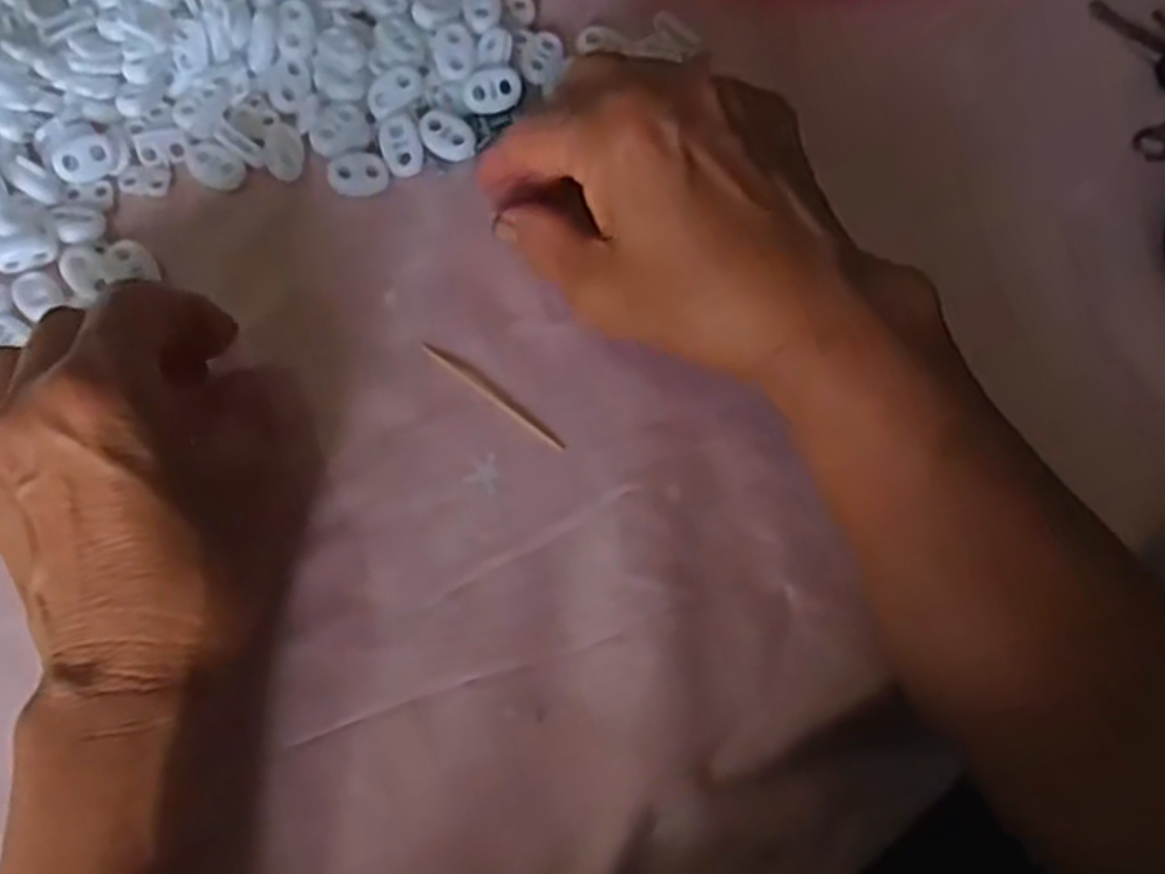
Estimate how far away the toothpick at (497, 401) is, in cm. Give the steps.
Edges: (426, 343), (564, 447)
True size ≈ 6.0 cm
Size in pixels = √((564 − 426)² + (447 − 343)²) = 173 px
Focal length ≈ 1020 px
Distance = focal length × true size / size in pixels = 1020 × 6.0 / 173 = 35.4 cm
